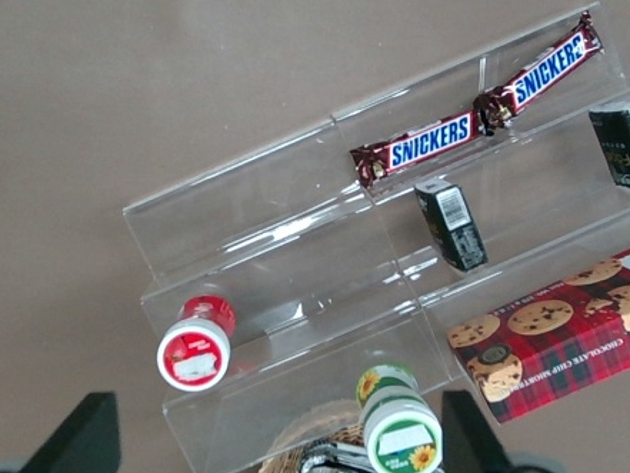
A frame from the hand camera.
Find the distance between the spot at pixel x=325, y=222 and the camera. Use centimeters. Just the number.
58.0
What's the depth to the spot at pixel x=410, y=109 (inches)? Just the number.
22.1
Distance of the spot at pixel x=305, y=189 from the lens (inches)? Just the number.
22.6
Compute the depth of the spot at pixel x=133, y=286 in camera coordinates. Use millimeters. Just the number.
587
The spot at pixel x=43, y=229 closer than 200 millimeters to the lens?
no
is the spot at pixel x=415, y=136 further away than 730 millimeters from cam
no
